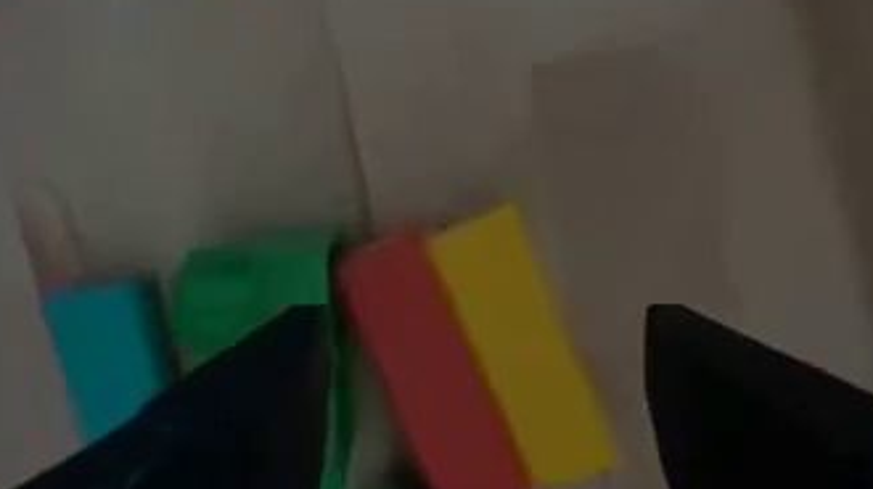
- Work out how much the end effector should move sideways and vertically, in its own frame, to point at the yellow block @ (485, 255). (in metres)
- It's 0.007 metres right and 0.034 metres down.
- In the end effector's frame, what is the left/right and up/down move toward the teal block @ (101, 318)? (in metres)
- To line the gripper up with the teal block @ (101, 318) in its own frame, it should move 0.089 metres left and 0.050 metres down.
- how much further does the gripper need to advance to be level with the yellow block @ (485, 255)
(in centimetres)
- Approx. 10.0 centimetres.
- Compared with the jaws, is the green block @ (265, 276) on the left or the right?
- Hmm, left.
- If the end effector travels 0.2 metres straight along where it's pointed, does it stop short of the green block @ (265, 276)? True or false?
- false
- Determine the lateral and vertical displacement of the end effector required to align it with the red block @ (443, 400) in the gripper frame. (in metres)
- In the gripper frame, pointing the fingers straight at the red block @ (443, 400) calls for a shift of 0.003 metres left and 0.072 metres down.
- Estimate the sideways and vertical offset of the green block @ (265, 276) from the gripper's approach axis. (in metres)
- Move the gripper 0.046 metres left and 0.035 metres down.
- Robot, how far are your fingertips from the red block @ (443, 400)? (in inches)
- Estimated at 4.6 inches.
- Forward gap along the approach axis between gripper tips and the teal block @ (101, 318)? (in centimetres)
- The teal block @ (101, 318): 9.6 centimetres.
